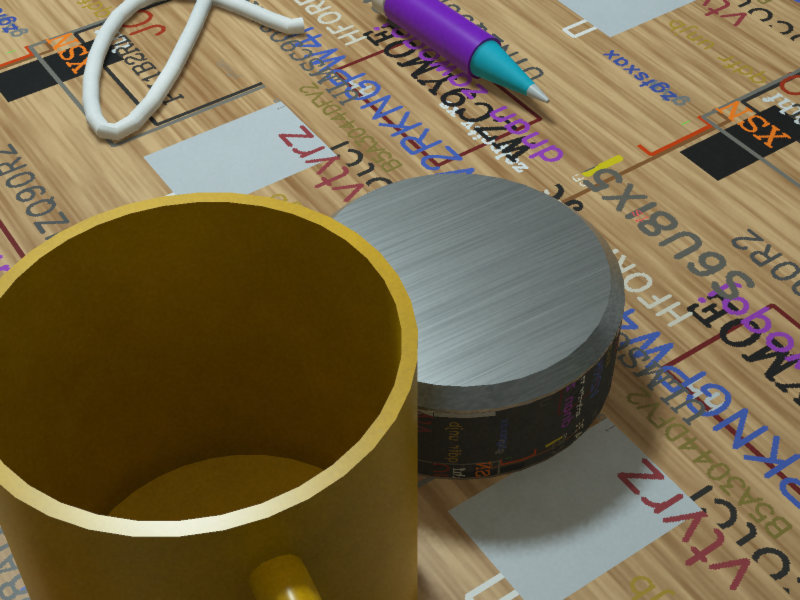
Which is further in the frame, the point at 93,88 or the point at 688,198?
the point at 93,88

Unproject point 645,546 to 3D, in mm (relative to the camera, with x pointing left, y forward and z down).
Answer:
(-59, 307, 59)

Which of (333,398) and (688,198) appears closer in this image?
(333,398)

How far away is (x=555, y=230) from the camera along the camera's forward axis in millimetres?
334

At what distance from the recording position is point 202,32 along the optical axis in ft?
1.512

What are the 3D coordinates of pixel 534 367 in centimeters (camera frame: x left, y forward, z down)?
(-3.2, 30.0, 1.6)

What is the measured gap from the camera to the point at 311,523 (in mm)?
214

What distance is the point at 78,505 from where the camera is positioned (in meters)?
0.295

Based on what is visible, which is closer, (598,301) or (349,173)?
(598,301)

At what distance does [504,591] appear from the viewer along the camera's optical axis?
298mm

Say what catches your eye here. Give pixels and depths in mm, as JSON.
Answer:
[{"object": "marker", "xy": [459, 42], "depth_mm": 432}]

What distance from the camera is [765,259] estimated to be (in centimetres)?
37.6

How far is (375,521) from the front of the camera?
23.2 centimetres

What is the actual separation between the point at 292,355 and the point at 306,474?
41 millimetres

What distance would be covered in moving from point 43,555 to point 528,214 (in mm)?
166

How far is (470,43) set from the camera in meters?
0.430

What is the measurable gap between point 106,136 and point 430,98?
10.8cm

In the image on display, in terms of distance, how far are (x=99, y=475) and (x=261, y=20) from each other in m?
0.216
